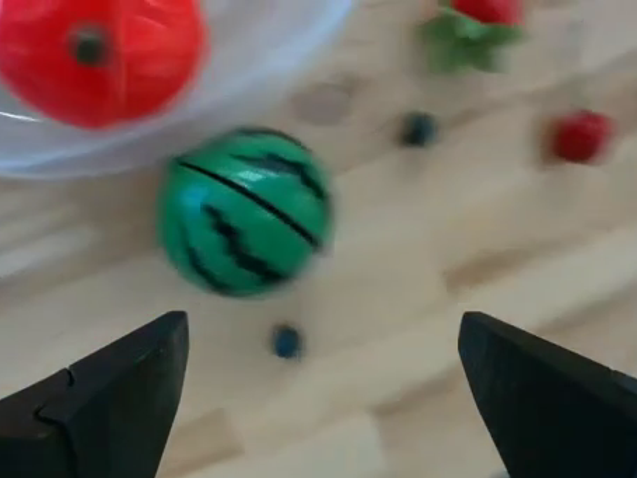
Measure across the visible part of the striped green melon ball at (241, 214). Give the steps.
Real size ~ 6.5 cm
Edge pixels: (165, 251), (326, 174)
Apparent size = sqrt((326 - 165)**2 + (251 - 174)**2) = 178 px
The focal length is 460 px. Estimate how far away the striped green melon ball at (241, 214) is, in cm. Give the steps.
Depth = focal length * real size / apparent size = 460 * 6.5 / 178 = 16.8 cm
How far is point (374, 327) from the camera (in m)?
0.23
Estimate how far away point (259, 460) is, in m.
0.23
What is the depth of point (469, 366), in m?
0.10
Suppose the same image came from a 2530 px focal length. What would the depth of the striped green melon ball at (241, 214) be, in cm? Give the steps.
Depth = focal length * real size / apparent size = 2530 * 6.5 / 178 = 92.4 cm
